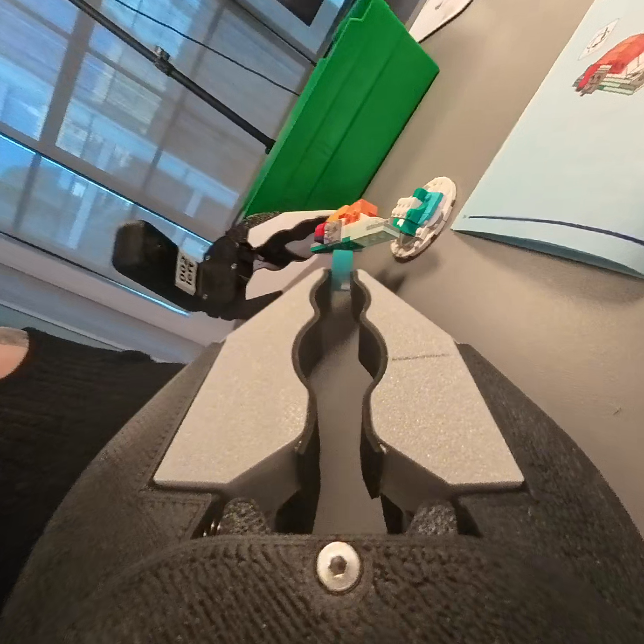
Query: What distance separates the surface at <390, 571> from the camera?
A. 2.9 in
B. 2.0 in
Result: B.
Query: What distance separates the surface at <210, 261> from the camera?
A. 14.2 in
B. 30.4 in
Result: A.
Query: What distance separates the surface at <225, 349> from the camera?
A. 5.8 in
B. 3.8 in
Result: B.
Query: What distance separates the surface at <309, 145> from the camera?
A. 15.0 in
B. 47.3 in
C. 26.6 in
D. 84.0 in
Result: A.
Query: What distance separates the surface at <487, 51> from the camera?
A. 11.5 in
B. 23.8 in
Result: A.
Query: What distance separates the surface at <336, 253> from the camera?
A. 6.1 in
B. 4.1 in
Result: A.
